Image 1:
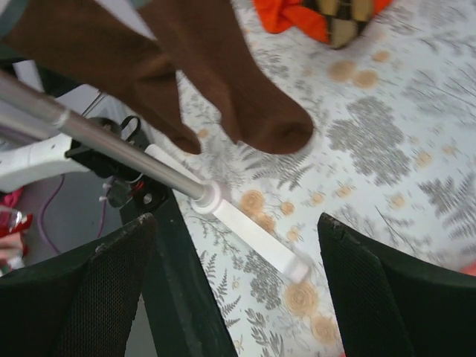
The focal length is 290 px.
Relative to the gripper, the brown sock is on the left.
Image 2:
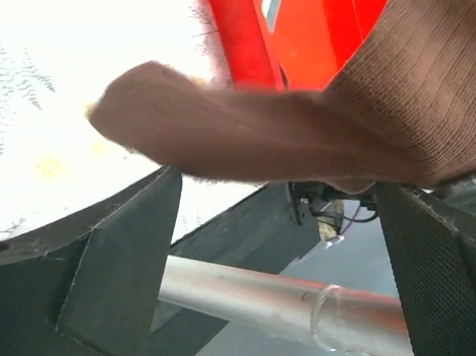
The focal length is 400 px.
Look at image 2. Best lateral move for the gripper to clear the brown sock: left.
